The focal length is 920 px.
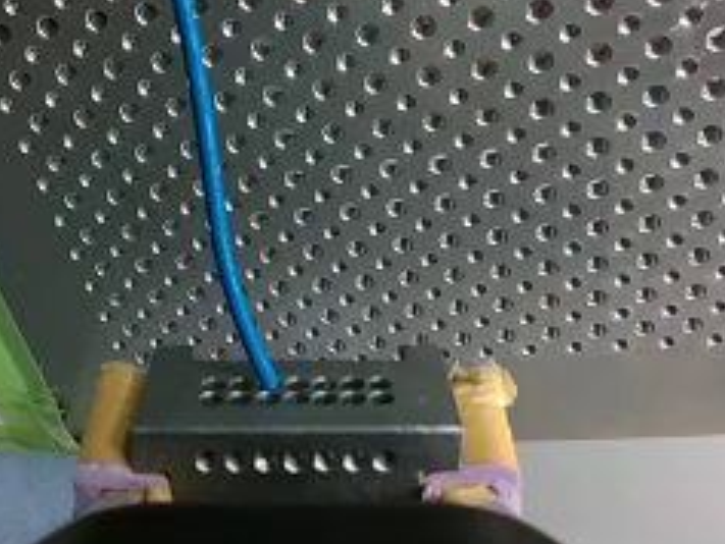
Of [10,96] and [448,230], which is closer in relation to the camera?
[10,96]

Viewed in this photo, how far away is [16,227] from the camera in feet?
1.33

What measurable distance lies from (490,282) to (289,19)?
0.489ft

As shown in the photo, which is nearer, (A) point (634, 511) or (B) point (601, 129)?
(B) point (601, 129)

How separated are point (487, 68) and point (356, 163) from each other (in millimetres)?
64

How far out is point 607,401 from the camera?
461mm

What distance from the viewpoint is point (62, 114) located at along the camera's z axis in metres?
0.36

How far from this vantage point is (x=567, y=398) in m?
0.46

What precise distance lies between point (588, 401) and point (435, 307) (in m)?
0.10

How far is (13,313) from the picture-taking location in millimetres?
444

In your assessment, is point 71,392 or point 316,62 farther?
point 71,392

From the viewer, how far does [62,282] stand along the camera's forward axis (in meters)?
0.43

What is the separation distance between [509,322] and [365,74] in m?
0.14

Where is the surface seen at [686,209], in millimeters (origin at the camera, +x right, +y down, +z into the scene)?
(129, -25, 382)

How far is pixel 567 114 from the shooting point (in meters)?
0.36

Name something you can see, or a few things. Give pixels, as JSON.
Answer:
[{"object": "dark perforated metal connector block", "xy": [279, 423]}]

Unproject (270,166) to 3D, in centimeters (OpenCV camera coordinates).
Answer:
(-3.8, -4.4, 37.8)

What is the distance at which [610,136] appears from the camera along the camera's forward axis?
0.36 m
